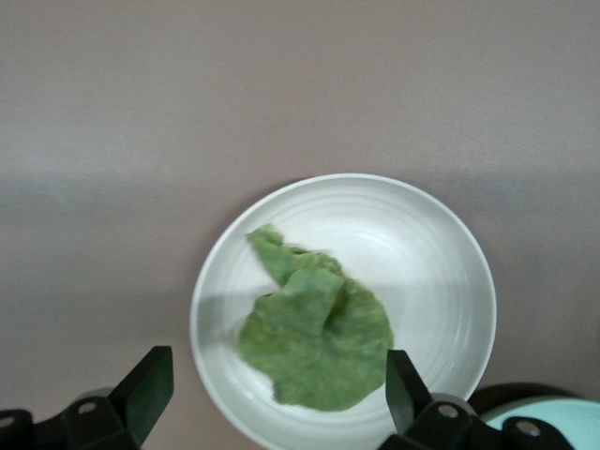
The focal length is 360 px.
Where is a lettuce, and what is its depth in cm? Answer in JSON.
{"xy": [319, 338], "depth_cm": 24.3}
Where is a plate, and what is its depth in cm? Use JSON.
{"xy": [441, 263], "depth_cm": 24.9}
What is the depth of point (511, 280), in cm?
26.4
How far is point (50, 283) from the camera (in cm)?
24.8
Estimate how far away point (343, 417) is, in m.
0.263
